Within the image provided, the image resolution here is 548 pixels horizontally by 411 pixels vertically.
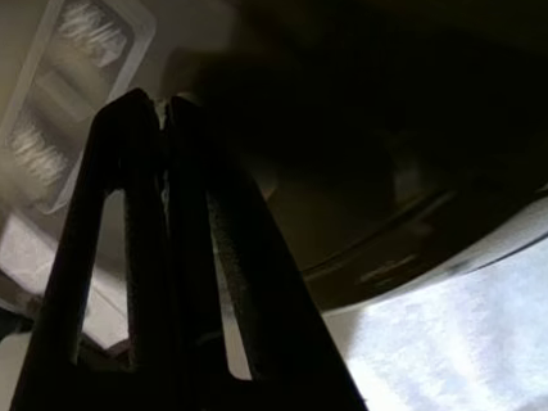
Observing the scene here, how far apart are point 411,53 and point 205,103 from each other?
31mm

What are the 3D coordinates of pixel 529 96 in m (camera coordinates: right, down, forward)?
(0.027, -0.012, 0.100)

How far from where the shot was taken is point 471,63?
0.101 metres

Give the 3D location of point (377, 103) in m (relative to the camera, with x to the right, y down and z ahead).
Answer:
(0.012, -0.013, 0.108)

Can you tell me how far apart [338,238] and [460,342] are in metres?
0.219

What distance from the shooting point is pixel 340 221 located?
0.116m

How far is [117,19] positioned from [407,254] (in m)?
0.054

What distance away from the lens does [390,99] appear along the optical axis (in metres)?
0.107

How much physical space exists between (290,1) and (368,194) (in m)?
0.027

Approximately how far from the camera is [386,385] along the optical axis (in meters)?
0.340

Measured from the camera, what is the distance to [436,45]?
10.2 cm

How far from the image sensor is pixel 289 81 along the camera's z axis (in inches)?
4.44

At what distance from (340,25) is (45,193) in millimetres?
67

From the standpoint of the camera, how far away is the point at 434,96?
105 millimetres

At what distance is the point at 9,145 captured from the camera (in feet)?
0.491

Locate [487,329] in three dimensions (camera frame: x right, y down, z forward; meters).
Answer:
(0.071, 0.043, 0.319)

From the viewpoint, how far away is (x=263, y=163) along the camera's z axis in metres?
0.118

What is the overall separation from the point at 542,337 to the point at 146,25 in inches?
9.04
